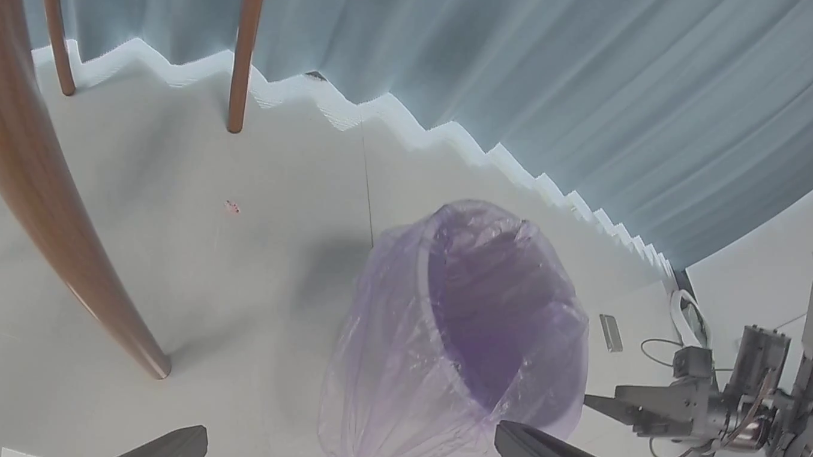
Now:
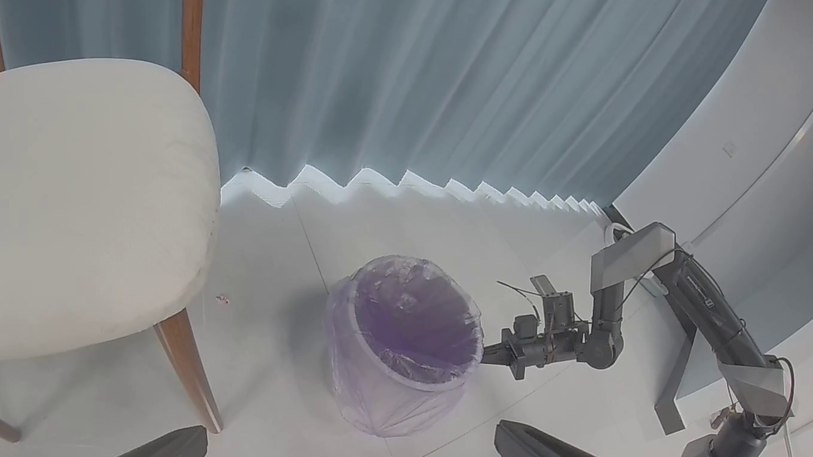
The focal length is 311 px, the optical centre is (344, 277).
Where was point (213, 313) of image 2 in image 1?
[214, 220]
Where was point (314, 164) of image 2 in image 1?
[398, 95]
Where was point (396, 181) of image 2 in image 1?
[485, 149]
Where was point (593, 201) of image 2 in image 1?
[669, 259]
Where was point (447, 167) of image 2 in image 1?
[545, 157]
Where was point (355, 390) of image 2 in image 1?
[381, 391]
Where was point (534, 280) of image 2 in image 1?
[603, 318]
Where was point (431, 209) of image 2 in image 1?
[513, 196]
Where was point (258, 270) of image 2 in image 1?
[291, 187]
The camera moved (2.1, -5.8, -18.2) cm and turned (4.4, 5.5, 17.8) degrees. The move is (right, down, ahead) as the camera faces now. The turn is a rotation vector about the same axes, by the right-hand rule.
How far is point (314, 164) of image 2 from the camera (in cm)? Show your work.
Same point in image 1: (398, 95)
Lens distortion: too large to triangulate
Depth by eye ~ 92.5 cm
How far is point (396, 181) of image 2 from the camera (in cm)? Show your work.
Same point in image 1: (485, 149)
Lens distortion: too large to triangulate
Depth by eye ~ 103.1 cm
